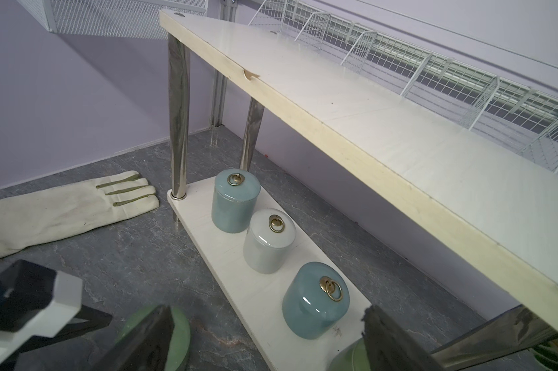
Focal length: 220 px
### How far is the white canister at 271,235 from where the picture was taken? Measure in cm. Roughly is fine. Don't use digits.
thirty-three centimetres

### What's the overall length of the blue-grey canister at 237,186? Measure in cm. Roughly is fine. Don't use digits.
eleven centimetres

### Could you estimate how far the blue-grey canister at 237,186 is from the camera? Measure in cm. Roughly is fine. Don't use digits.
thirty-seven centimetres

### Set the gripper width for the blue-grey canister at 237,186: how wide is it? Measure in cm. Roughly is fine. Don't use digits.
seven centimetres

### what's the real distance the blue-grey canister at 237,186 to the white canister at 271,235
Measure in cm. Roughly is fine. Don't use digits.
ten centimetres

